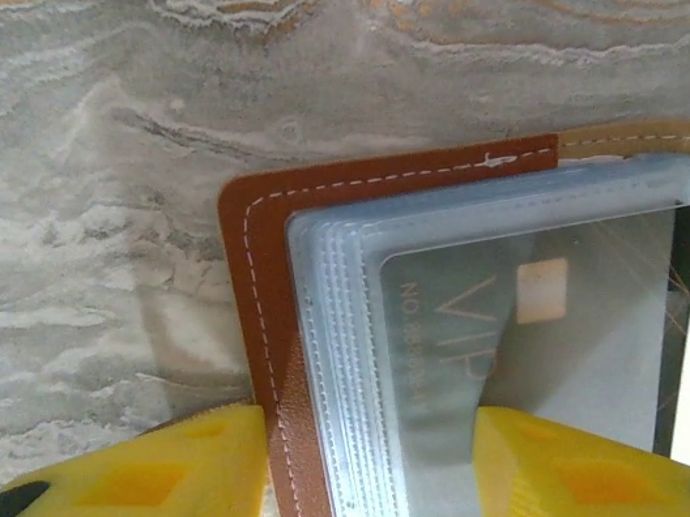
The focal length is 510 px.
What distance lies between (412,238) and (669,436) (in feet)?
0.228

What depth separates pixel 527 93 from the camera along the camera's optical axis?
85 mm

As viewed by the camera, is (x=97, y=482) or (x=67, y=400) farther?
(x=67, y=400)

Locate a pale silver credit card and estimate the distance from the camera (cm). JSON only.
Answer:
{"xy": [565, 359], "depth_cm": 9.0}

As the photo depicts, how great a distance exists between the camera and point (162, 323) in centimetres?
8.8

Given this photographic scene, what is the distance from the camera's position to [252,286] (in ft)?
0.283

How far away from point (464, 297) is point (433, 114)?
31mm

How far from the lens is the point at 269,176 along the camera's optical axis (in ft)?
0.268

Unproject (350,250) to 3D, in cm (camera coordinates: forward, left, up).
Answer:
(7.9, -0.1, 0.1)

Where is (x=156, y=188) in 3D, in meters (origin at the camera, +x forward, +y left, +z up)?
(0.080, 0.029, 0.011)

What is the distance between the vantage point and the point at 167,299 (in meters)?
0.087

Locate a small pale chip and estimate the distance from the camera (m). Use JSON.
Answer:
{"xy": [541, 291], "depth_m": 0.085}

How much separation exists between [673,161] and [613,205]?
0.042 feet

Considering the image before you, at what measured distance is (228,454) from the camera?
0.073m

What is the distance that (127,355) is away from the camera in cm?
9.0

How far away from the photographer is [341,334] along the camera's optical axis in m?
0.085

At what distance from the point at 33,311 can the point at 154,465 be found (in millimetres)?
33

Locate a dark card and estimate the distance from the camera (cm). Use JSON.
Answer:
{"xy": [680, 320], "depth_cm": 9.1}
